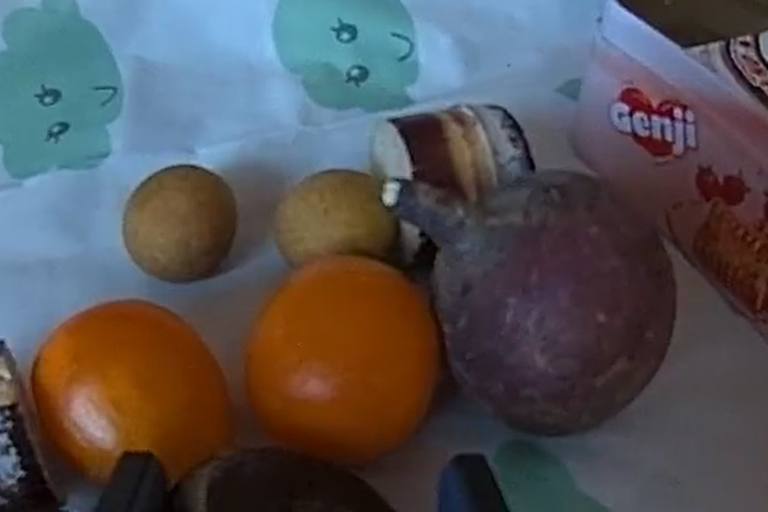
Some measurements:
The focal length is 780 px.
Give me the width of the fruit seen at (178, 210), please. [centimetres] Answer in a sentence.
The estimated width of the fruit seen at (178, 210) is 2.5 cm.
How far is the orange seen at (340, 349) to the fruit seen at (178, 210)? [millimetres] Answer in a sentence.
Measured point to point, the orange seen at (340, 349) and the fruit seen at (178, 210) are 56 mm apart.
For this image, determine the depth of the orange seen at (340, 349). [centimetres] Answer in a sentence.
The orange seen at (340, 349) has a depth from the camera of 13.4 cm.
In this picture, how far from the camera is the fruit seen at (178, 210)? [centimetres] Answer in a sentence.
The camera is separated from the fruit seen at (178, 210) by 16.9 cm.
